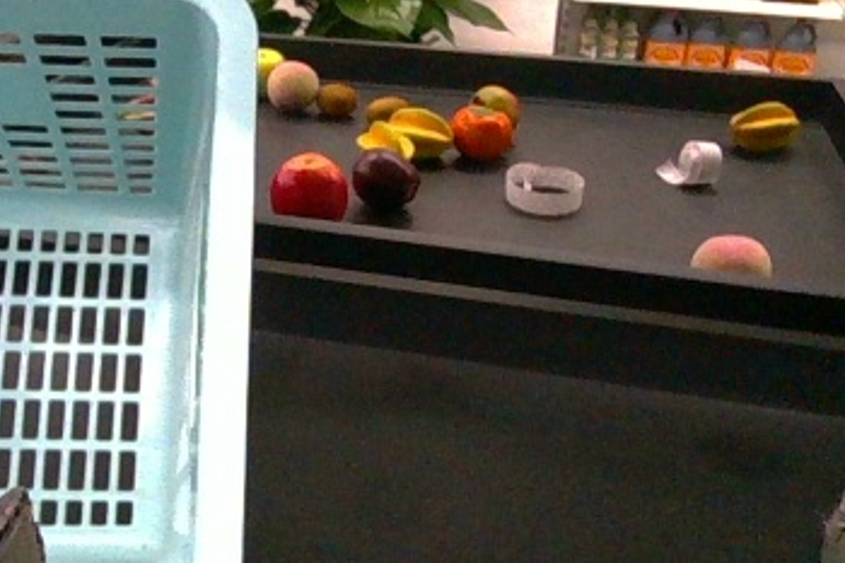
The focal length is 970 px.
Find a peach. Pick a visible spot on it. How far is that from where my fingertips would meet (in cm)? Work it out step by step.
Where the fingertips would meet: pixel (401, 503), depth ≈ 10.0 cm
Peach: pixel (732, 254), depth ≈ 99.3 cm
Forward = object depth − fingertip depth = 99.3 − 10.0 = 89.3 cm
Right of the fingertips ≈ 41.3 cm
Down from the fingertips ≈ -5.5 cm
Straight-line distance = √(forward² + right² + down²) = √(89.3² + 41.3² + (-5.5)²) = 98.5 cm
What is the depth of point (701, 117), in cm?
145.4
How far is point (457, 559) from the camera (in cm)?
68.2
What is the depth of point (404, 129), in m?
1.298
